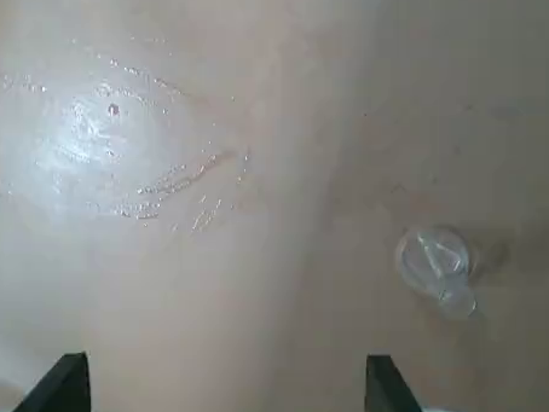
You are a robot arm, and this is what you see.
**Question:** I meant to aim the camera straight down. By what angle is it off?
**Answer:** ~13 deg.

